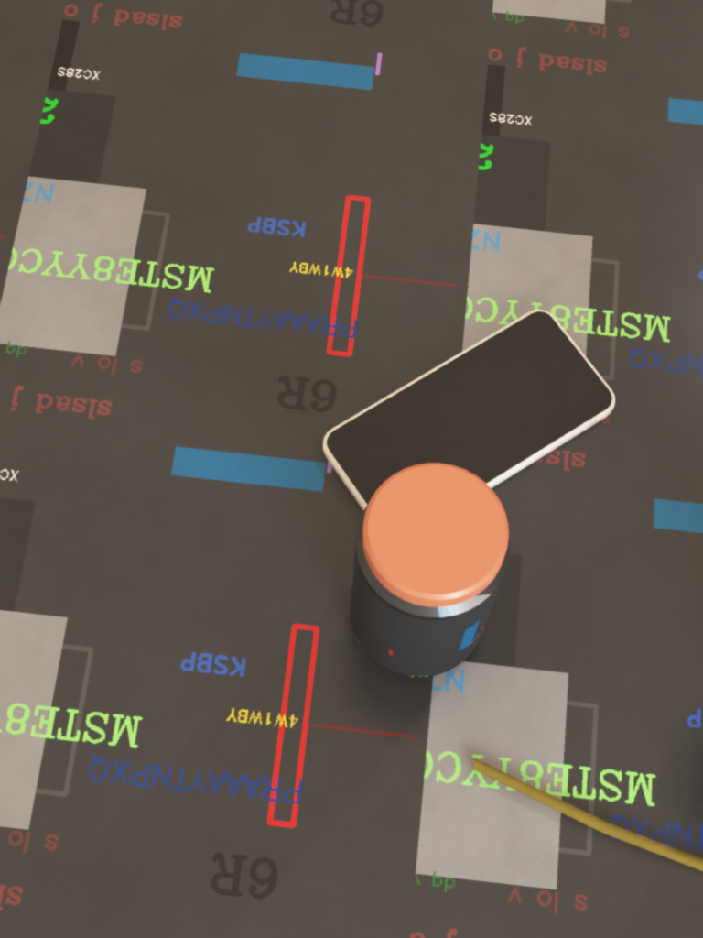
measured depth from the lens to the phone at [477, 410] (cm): 88.0
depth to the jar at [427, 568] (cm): 70.8
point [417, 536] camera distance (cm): 71.4
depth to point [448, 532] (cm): 71.5
